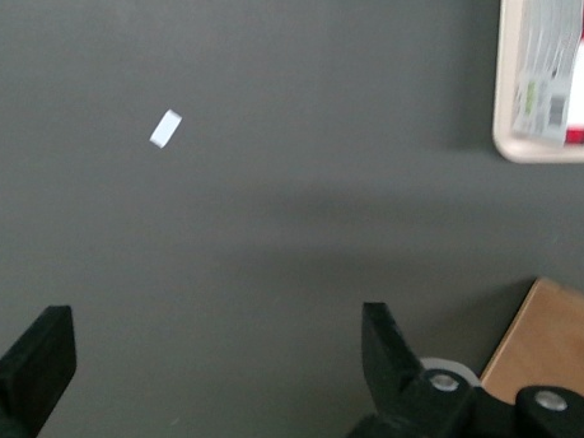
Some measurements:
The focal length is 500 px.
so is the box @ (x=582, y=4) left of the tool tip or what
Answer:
No
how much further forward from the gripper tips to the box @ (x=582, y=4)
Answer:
The box @ (x=582, y=4): 27.9 cm.
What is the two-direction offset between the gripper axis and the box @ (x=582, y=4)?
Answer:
It's 29.7 cm right and 13.1 cm up.
